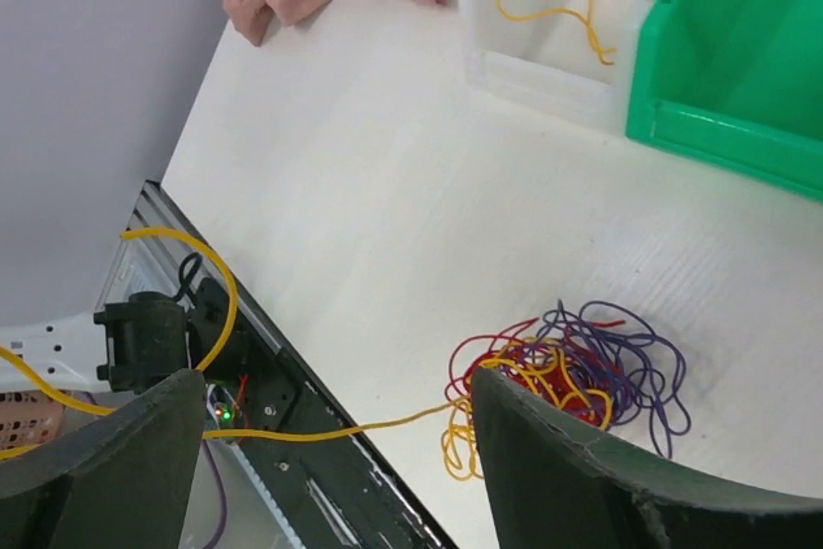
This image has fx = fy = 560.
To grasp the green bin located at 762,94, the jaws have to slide right.
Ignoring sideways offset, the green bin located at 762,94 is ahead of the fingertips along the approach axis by 199mm.
